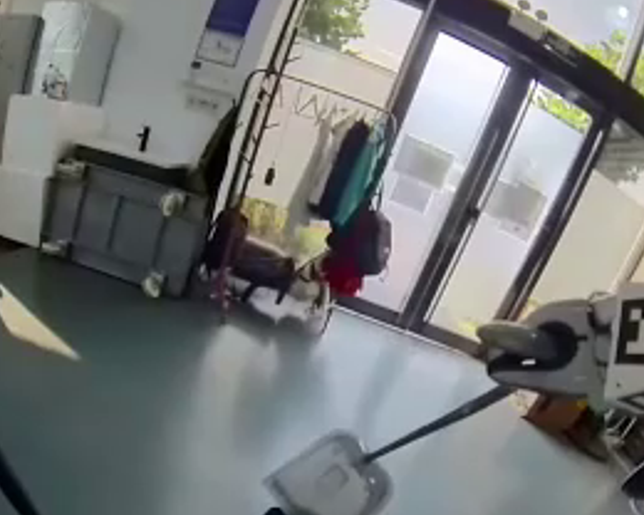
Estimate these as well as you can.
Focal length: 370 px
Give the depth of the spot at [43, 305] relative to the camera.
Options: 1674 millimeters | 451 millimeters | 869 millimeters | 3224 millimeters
1674 millimeters

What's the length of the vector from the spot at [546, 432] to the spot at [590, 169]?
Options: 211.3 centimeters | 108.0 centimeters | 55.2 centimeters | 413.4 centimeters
211.3 centimeters

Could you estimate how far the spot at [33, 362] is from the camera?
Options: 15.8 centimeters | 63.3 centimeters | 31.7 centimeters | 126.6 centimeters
126.6 centimeters

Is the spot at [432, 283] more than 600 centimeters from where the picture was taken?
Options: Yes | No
No

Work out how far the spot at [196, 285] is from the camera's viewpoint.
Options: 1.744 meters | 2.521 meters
2.521 meters

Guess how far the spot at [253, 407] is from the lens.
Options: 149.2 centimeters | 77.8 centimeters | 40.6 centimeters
149.2 centimeters

